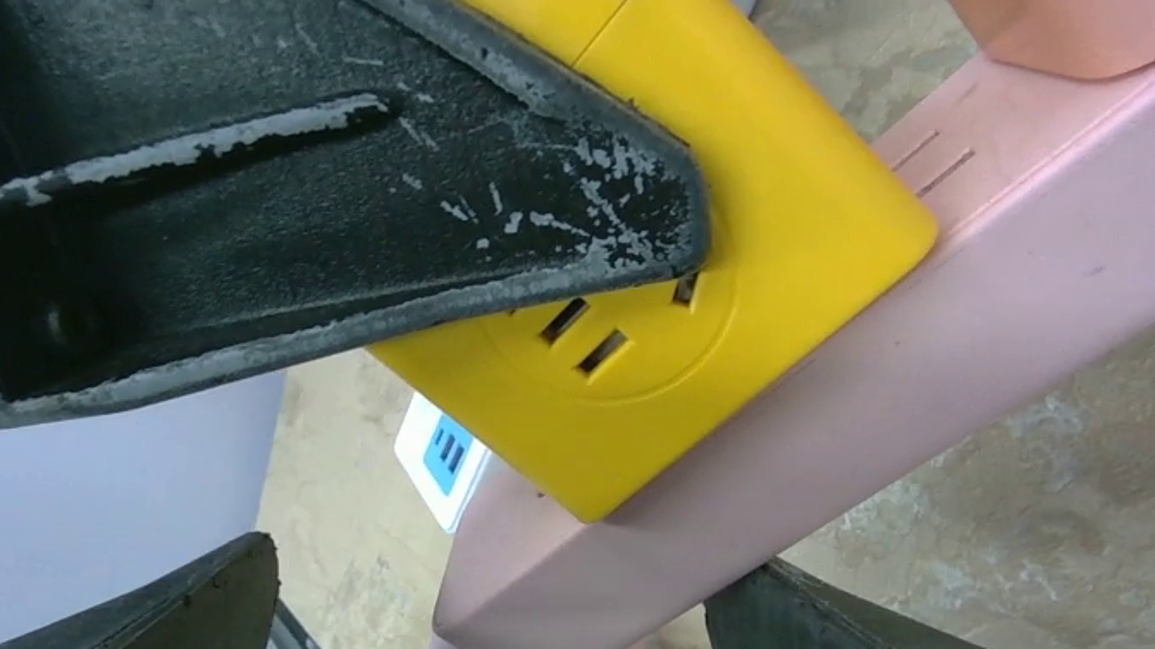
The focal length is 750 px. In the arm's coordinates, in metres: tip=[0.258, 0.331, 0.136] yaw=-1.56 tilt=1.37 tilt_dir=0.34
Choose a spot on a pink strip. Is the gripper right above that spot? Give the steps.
Pink strip: pixel (820, 396)
Going straight down, the gripper lands at: (484, 555)
Offset right in the picture ≈ 0.074 m
Offset up in the picture ≈ 0.008 m
Picture right, in the arm's axes = (cos(yaw), sin(yaw)) = (cos(-1.56), sin(-1.56)) = (0.011, -1.000)
Picture up, in the arm's axes = (-sin(yaw), cos(yaw)) = (1.000, 0.011)
Move = offset right * picture right + offset up * picture up = 0.074 * (0.011, -1.000) + 0.008 * (1.000, 0.011) = (0.009, -0.074) m
New position = tip + move = (0.258, 0.331) + (0.009, -0.074) = (0.267, 0.257) m
Distance to move = sqrt(0.009^2 + (-0.074)^2) = 0.075 m
Lined up (within 0.02 m)? 0.075 >= 0.02, so no
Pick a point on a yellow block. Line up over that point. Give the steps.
Yellow block: pixel (765, 207)
Going straight down, the gripper lands at: (484, 555)
Offset right in the picture ≈ 0.085 m
Offset up in the picture ≈ 0.021 m
Picture right, in the arm's axes = (cos(yaw), sin(yaw)) = (cos(-1.56), sin(-1.56)) = (0.011, -1.000)
Picture up, in the arm's axes = (-sin(yaw), cos(yaw)) = (1.000, 0.011)
Move = offset right * picture right + offset up * picture up = 0.085 * (0.011, -1.000) + 0.021 * (1.000, 0.011) = (0.022, -0.085) m
New position = tip + move = (0.258, 0.331) + (0.022, -0.085) = (0.280, 0.246) m
Distance to move = sqrt(0.022^2 + (-0.085)^2) = 0.088 m
Lined up before moving (within 0.02 m)? 0.088 >= 0.02, so no
